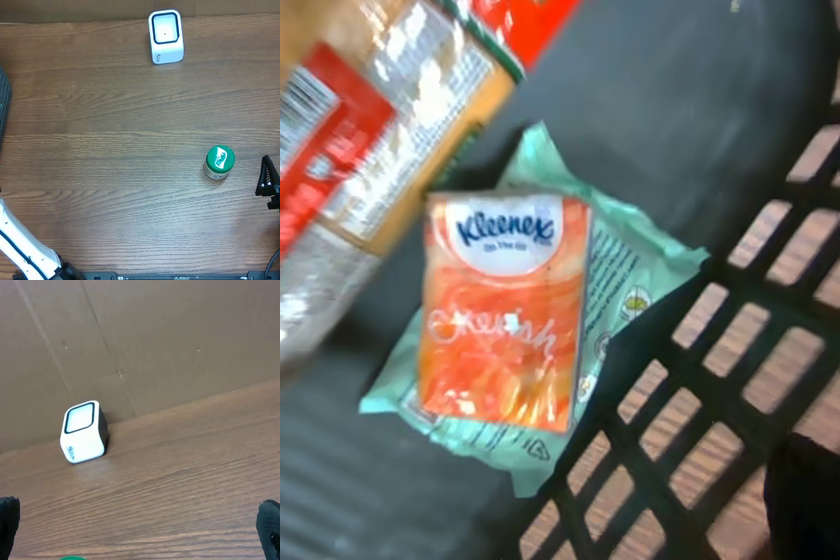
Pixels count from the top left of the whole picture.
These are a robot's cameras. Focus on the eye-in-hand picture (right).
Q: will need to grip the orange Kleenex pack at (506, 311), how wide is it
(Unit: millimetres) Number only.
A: 51
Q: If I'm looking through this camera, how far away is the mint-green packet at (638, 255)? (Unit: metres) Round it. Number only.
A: 0.18
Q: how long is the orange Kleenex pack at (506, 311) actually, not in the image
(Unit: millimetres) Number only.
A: 74
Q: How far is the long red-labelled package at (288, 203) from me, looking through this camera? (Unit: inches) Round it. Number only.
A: 6
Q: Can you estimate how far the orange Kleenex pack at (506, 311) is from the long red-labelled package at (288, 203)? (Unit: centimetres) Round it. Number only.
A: 8
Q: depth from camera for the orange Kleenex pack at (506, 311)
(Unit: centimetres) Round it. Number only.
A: 16
